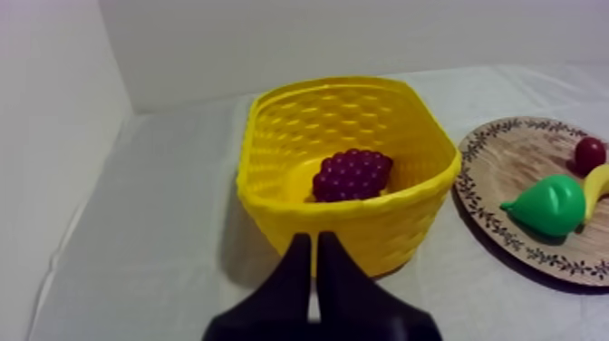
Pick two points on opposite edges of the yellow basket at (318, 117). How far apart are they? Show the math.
Physical size ≈ 17.6 cm
Edge pixels: (239, 172), (453, 179)
Apparent size = √((453 − 239)² + (179 − 172)²) = 214 px
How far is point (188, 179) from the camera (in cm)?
48.8
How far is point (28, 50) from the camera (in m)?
0.348
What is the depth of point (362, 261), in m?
0.286
